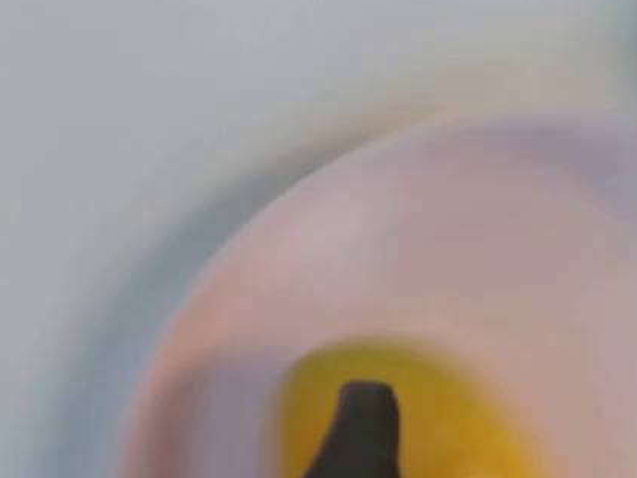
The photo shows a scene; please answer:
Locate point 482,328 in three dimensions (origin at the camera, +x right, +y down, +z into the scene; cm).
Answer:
(4.1, 2.2, 22.9)

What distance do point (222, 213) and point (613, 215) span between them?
9.7cm

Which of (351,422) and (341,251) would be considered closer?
(351,422)

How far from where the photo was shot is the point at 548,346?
22.8 centimetres

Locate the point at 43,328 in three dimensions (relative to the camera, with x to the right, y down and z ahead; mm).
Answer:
(-73, 24, 246)

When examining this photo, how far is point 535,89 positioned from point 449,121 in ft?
0.09

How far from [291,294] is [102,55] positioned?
78 mm

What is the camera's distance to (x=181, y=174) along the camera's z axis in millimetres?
239

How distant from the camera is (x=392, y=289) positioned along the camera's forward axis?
231 millimetres

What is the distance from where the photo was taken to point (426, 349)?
230 millimetres

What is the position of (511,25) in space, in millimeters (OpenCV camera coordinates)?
(47, -52, 227)

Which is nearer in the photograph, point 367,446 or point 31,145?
point 367,446

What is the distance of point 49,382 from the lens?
0.25 meters

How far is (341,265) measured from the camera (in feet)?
0.76

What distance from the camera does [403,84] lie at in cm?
23.1

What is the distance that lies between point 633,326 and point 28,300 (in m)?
0.15

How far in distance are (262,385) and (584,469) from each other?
0.275 ft

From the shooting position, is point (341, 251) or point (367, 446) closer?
point (367, 446)

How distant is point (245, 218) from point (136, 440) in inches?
2.45

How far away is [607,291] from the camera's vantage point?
0.23 meters

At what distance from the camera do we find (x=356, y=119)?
23.2 cm
